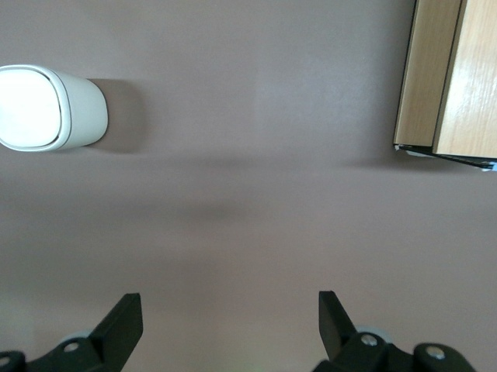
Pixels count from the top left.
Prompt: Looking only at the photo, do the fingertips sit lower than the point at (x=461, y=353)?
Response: No

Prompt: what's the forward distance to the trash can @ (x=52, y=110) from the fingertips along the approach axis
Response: 30.5 cm

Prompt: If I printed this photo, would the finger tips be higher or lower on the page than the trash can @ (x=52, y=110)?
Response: Lower

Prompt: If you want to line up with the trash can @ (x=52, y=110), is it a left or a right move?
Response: Left

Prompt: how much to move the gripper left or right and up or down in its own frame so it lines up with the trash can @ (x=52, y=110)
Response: Left 29.0 cm / up 12.9 cm

